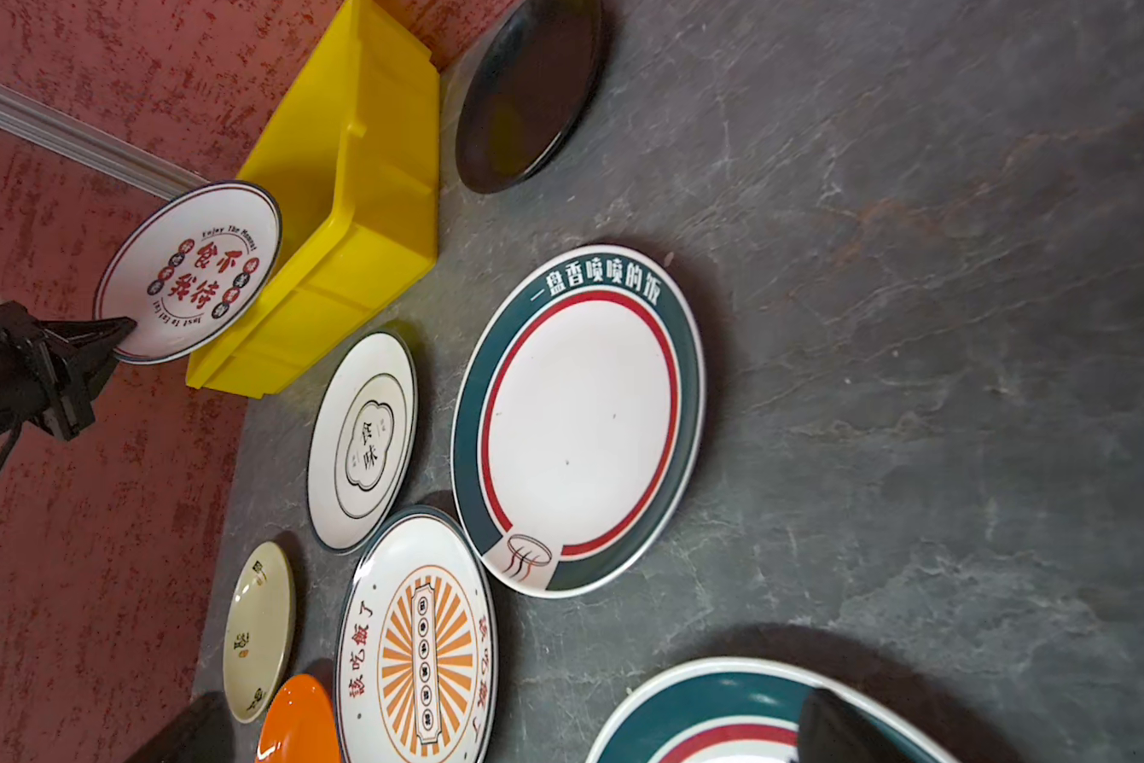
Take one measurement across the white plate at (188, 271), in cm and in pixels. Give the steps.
Real size ≈ 17.0 cm
Edge pixels: (133, 317), (274, 201)
Size in the image = √((274 − 133)² + (317 − 201)²) = 183 px
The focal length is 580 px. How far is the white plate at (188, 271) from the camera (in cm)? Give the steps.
Distance from the camera = focal length × real size / size in the image = 580 × 17.0 / 183 = 53.9 cm
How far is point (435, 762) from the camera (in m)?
0.343
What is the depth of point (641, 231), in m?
0.327
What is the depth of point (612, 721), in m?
0.248
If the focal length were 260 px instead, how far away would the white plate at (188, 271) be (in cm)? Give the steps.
Distance from the camera = focal length × real size / size in the image = 260 × 17.0 / 183 = 24.2 cm
